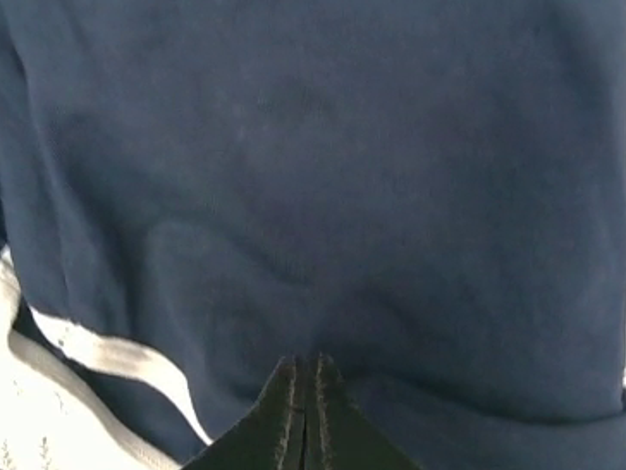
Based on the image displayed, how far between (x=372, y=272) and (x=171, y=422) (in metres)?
0.076

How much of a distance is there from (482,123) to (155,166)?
0.073m

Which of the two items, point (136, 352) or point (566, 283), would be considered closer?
point (566, 283)

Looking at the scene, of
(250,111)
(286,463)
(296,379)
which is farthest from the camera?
(250,111)

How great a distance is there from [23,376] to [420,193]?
0.501 feet

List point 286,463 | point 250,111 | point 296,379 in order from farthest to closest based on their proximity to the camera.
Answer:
point 250,111
point 296,379
point 286,463

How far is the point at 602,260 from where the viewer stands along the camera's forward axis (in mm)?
140

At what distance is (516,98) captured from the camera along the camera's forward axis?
0.140 metres

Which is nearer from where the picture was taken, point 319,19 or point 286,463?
point 286,463

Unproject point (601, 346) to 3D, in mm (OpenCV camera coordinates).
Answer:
(61, 24, 142)

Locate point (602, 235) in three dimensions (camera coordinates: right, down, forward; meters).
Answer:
(0.060, 0.000, 0.139)

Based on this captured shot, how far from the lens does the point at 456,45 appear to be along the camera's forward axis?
0.143 metres

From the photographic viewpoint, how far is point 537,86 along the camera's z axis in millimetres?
138

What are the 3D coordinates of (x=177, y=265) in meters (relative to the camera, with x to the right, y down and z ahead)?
(-0.033, 0.008, 0.165)

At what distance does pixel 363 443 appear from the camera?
0.306 ft

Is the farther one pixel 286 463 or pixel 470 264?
pixel 470 264

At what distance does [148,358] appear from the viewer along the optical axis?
17.6 centimetres

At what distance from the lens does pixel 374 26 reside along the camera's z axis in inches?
5.81

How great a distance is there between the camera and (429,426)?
15.4 centimetres

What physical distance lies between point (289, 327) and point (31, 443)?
122 millimetres

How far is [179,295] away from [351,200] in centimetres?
4.8

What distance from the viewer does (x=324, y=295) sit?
0.533 ft
